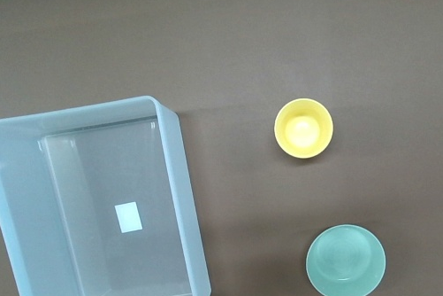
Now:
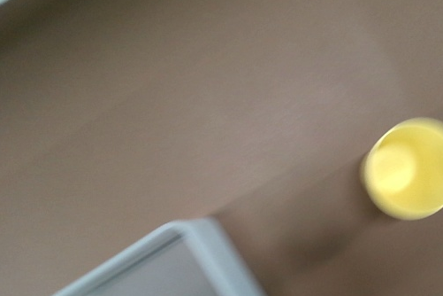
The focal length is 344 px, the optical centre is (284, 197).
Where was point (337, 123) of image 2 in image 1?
[281, 88]
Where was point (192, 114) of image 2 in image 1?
[191, 41]
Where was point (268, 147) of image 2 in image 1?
[232, 84]
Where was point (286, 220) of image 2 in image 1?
[224, 136]
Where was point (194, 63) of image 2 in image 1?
[206, 8]
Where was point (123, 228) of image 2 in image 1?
[115, 96]
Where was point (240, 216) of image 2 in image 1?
[196, 122]
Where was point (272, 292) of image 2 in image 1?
[197, 180]
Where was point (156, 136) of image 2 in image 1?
[162, 45]
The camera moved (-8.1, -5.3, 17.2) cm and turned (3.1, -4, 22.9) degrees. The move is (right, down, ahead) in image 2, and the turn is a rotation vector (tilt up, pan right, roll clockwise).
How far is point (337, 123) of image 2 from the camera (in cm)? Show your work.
In image 1: (281, 88)
Lens distortion: small
Corrected for the turn = (281, 88) rotated by (-3.1, 4, -22.9) degrees = (266, 113)
Shift in x = 266 - 337 = -71 px
Pixels from centre = 266 - 284 = -18 px
Depth = (focal length * move right - pixels from centre * move ahead) / shift = (344 * (-8.1) - (-18) * 17.2) / (-71) = (-2786.4 - (-309.6)) / (-71) = -2476.8 / (-71) = 34.9 cm
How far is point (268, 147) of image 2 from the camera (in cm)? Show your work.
In image 1: (232, 84)
Lens distortion: small
Corrected for the turn = (232, 84) rotated by (-3.1, 4, -22.9) degrees = (221, 129)
Shift in x = 221 - 268 = -47 px
Pixels from centre = 221 - 284 = -63 px
Depth = (focal length * move right - pixels from centre * move ahead) / shift = (344 * (-8.1) - (-63) * 17.2) / (-47) = (-2786.4 - (-1083.6)) / (-47) = -1702.8 / (-47) = 36.2 cm
